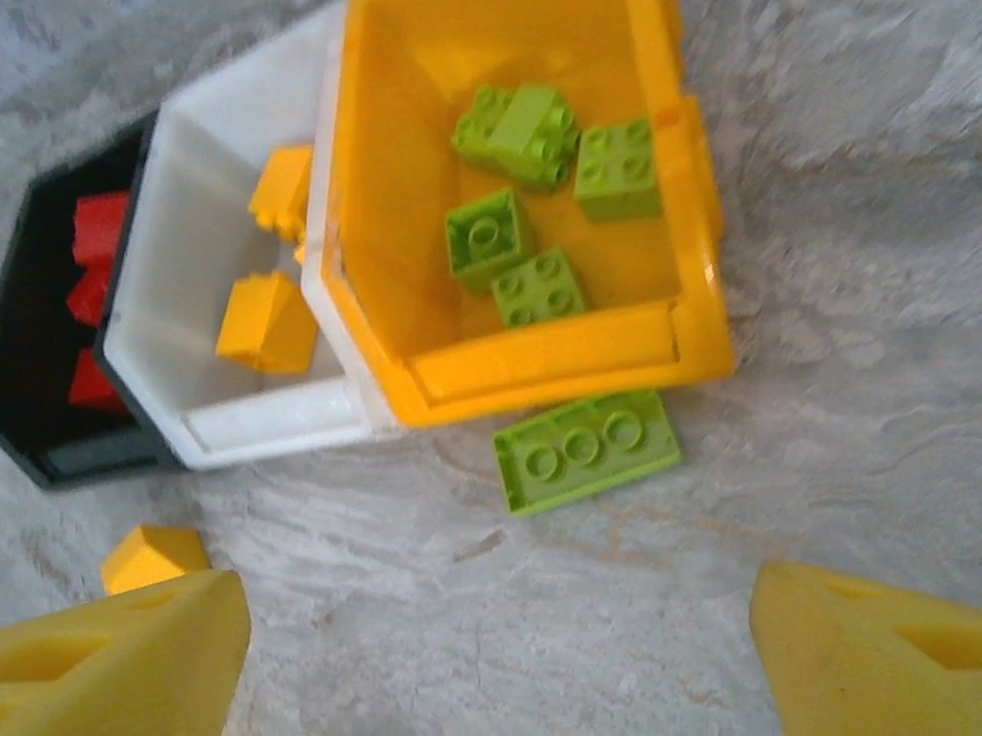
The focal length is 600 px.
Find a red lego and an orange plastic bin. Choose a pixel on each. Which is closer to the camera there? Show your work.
Red lego: pixel (100, 215), depth ≈ 29.7 cm
Orange plastic bin: pixel (418, 46), depth ≈ 26.5 cm
Comparison: 26.5 < 29.7
Answer: orange plastic bin
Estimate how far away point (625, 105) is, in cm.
25.9
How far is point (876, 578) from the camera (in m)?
0.17
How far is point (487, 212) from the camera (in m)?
0.25
